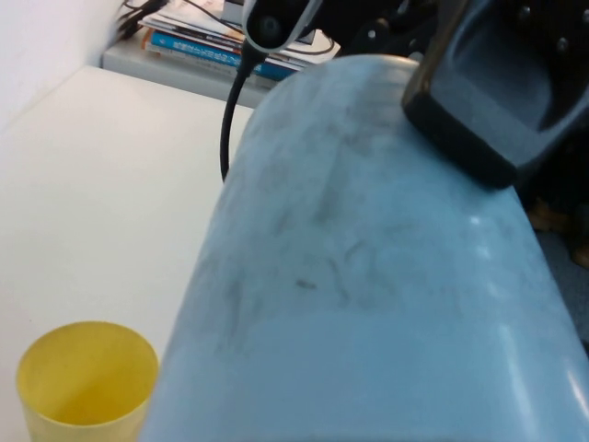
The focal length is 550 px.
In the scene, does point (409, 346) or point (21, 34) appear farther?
point (21, 34)

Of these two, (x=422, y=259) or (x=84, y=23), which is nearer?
(x=422, y=259)

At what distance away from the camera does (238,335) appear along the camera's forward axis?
97 millimetres

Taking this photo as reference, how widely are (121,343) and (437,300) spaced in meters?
0.354

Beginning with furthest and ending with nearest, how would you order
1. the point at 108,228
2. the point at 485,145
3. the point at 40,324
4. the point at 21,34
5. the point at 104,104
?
the point at 104,104
the point at 21,34
the point at 108,228
the point at 40,324
the point at 485,145

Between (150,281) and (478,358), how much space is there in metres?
0.512

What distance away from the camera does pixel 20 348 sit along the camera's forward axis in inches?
18.47

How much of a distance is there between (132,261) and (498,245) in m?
0.525

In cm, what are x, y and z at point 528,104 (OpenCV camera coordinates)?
(5.5, -2.9, 13.0)

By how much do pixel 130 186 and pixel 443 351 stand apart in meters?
0.677

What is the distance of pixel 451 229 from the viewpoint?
0.110 m

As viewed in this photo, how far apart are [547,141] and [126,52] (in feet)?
3.708

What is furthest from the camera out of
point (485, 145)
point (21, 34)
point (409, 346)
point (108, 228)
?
point (21, 34)

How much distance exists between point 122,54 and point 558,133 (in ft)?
3.637

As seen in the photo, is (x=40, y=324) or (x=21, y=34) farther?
(x=21, y=34)

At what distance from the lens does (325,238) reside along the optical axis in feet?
0.354

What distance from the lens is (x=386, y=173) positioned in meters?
0.117

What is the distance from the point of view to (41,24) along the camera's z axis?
83.9 centimetres

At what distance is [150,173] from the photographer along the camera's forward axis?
0.761 m

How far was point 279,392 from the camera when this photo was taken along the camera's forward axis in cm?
8.8

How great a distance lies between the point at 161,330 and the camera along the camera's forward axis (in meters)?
0.515

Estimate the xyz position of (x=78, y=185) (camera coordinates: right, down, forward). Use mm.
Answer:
(-266, -54, 700)

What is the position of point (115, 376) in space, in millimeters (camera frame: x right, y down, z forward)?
(-126, 106, 403)
